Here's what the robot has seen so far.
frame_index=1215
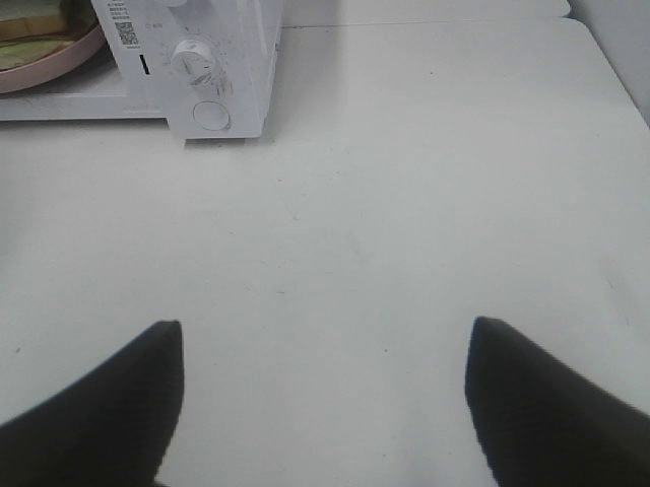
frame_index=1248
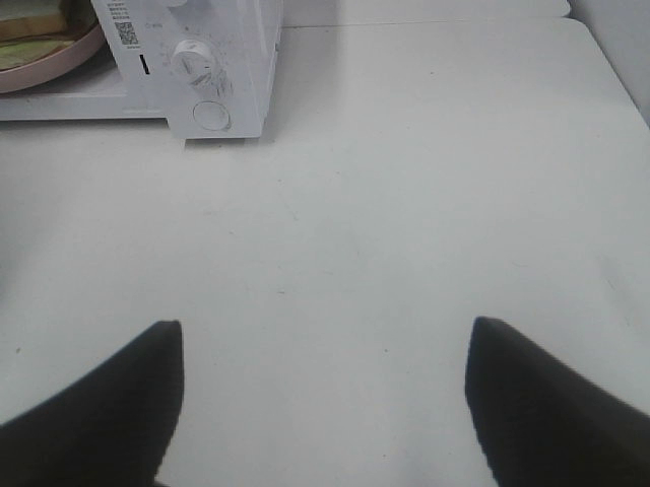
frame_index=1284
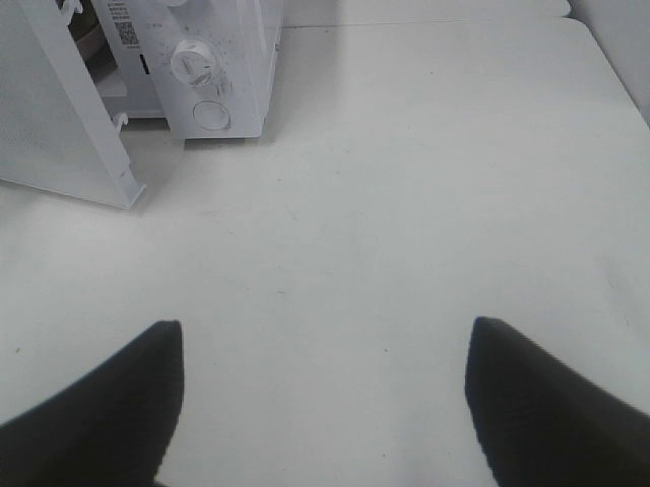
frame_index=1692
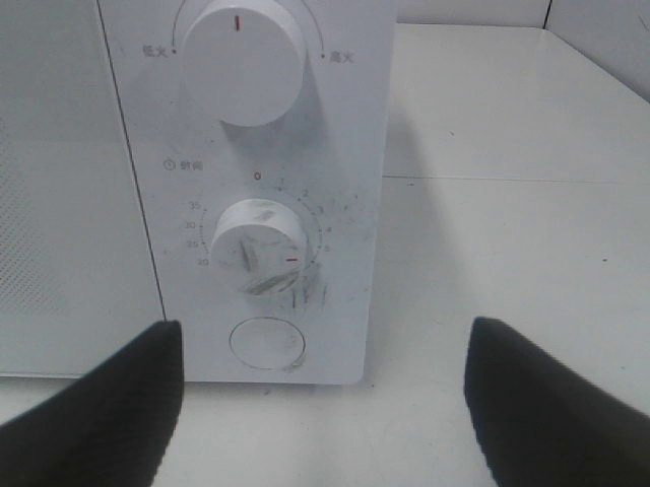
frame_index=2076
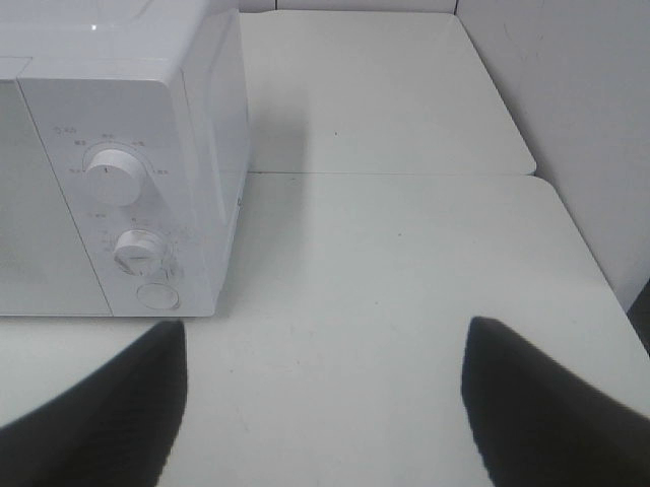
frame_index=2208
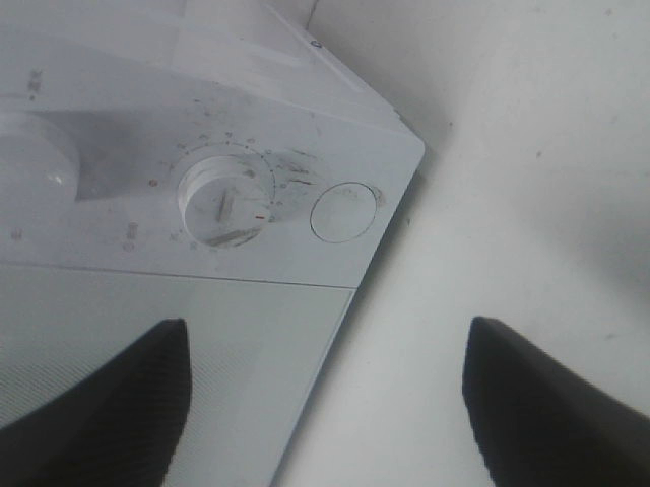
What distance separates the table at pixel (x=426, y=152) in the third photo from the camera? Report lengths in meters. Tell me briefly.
0.516 m, roughly.
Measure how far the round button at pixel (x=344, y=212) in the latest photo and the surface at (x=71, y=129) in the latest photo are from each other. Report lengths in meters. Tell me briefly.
About 0.124 m apart.
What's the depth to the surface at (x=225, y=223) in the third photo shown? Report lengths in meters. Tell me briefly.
Roughly 0.467 m from the viewpoint.
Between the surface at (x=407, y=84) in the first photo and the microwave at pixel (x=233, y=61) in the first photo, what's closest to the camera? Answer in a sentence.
The microwave at pixel (x=233, y=61) in the first photo sits closer.
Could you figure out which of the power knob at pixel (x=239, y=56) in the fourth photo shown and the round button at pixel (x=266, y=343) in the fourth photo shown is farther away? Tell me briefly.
The round button is deeper.
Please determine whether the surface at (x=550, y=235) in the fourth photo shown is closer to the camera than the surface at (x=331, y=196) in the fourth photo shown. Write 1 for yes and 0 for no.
0
